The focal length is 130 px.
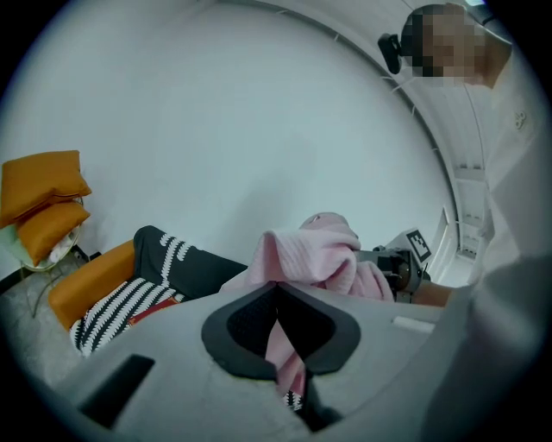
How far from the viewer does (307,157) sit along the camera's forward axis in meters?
0.73

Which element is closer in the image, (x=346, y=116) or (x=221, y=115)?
(x=221, y=115)

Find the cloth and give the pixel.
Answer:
[315,255]

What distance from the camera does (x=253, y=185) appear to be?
70.1 cm

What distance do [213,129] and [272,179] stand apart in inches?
17.39

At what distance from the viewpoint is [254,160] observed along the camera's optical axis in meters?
0.68

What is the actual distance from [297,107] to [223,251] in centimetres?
100.5

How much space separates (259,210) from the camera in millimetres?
734

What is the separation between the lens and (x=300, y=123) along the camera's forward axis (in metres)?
0.69

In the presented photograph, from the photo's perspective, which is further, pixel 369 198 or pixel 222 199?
pixel 369 198

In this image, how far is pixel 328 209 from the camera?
2.681 feet

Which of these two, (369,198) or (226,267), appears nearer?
(226,267)

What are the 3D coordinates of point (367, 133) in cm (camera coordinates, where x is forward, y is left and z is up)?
(79.1, -72.3, 68.1)

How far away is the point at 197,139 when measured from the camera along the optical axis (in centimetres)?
59.2

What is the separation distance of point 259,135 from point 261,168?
0.20 metres

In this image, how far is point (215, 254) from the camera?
28.84 inches

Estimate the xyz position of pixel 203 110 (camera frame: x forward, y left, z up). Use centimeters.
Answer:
(55.8, 41.7, 62.2)

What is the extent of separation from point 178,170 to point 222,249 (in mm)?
524
